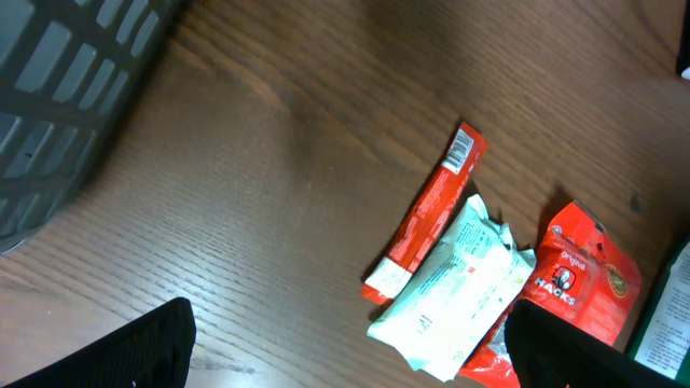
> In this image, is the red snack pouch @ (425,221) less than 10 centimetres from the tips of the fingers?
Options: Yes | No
No
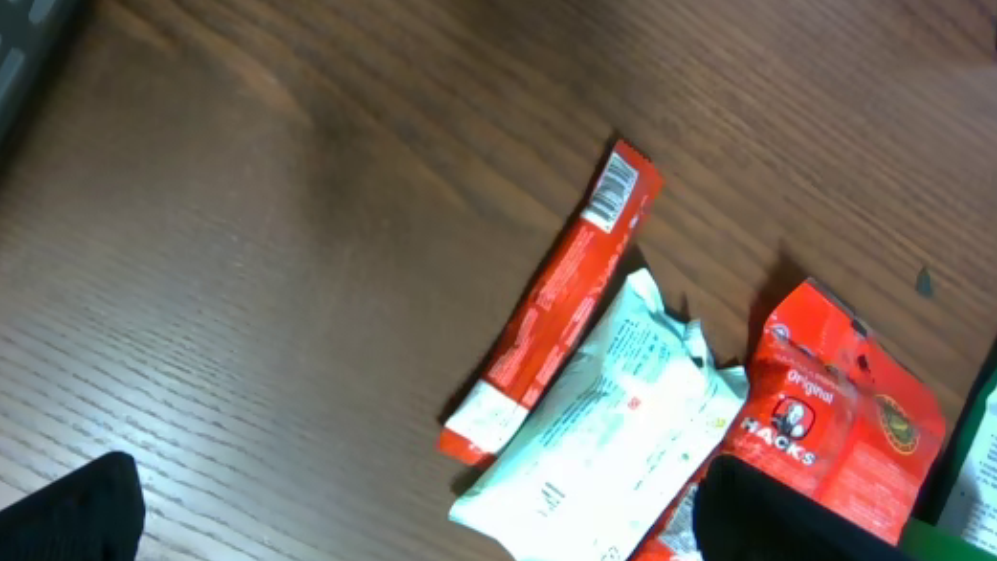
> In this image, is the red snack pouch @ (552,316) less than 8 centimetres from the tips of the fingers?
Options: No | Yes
No
